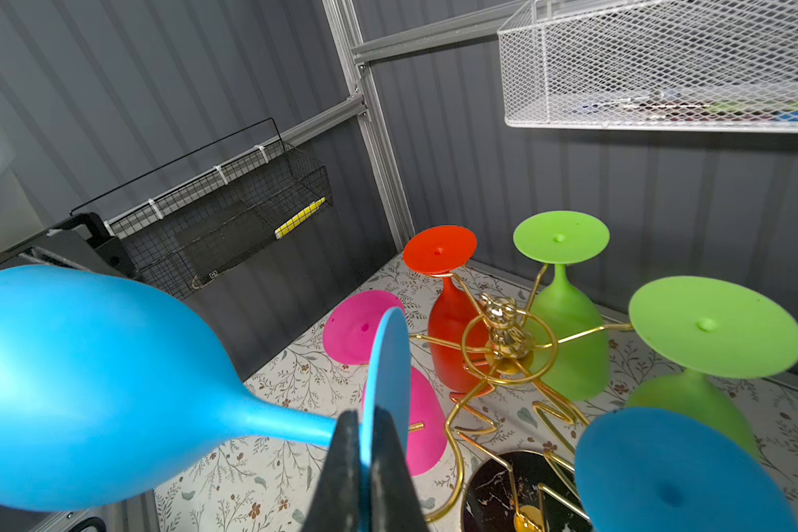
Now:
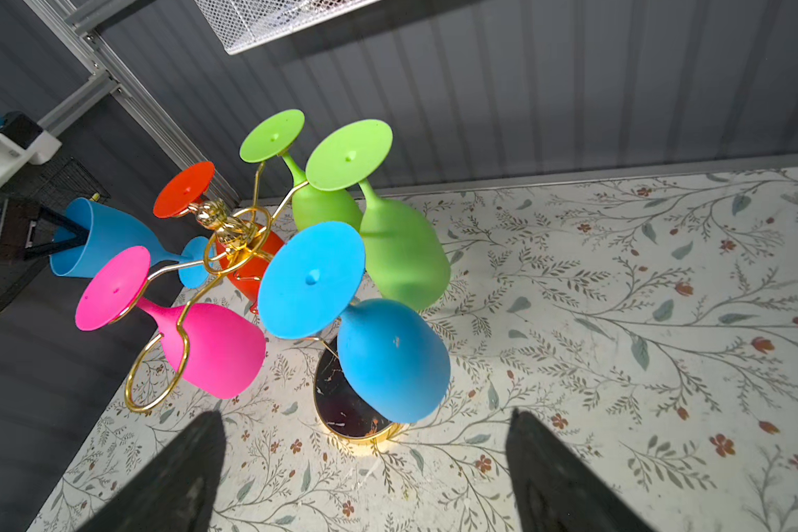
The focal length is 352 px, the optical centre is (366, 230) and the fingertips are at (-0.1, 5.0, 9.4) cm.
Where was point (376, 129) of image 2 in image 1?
[759, 307]
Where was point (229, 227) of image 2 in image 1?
[511, 332]
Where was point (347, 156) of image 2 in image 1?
[699, 322]
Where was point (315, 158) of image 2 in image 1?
[643, 301]
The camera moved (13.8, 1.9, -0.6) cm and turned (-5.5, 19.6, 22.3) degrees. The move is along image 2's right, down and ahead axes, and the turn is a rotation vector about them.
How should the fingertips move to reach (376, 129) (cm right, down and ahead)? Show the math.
Same point in image 1: (759, 307)
Lens distortion: small
Without the rotation = (759, 307) rotated by (5.5, -19.6, -22.3) degrees = (554, 161)
Shift in x = 554 - 376 = 178 px
Pixels from centre = 554 - 366 = 188 px
Depth = (focal length · move right - pixels from centre · move ahead) / shift = (352 · 13.8 - 188 · (-0.6)) / 178 = (4857.6 - (-112.8)) / 178 = 4970.4 / 178 = 27.9 cm
Right of the camera ≈ 0.9 cm
Down from the camera ≈ -7.5 cm
From the fingertips = (right, down, depth) - fingertips = (0.9, -7.5, 27.9) - (-0.1, 5.0, 9.4) = (1.0, -12.5, 18.5) cm
Between the fingers? no
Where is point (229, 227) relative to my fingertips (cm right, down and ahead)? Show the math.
Same point in image 1: (511, 332)
Lens distortion: small
Without the rotation = (511, 332) rotated by (5.5, -19.6, -22.3) degrees = (403, 256)
Shift in x = 403 - 229 = 174 px
Pixels from centre = 403 - 366 = 37 px
Depth = (focal length · move right - pixels from centre · move ahead) / shift = (352 · 13.8 - 37 · (-0.6)) / 174 = (4857.6 - (-22.2)) / 174 = 4879.8 / 174 = 28.0 cm
Right of the camera = (x - centre x) · depth / focal length = (229 - 366) · 28.0 / 352 = -10.9 cm
Down from the camera = (y - centre y) · depth / focal length = (227 - 230) · 28.0 / 352 = -0.2 cm
From the fingertips = (right, down, depth) - fingertips = (-10.9, -0.2, 28.0) - (-0.1, 5.0, 9.4) = (-10.8, -5.2, 18.6) cm
Between the fingers? no
